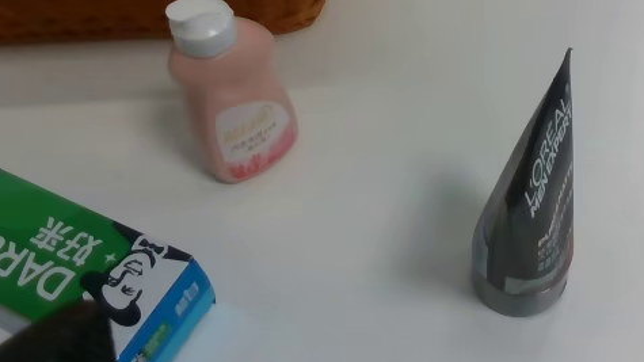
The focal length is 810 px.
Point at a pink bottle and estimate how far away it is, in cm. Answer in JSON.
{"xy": [244, 119], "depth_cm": 41.4}
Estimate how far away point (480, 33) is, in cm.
51.0
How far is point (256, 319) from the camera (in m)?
0.400
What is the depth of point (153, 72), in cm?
49.6
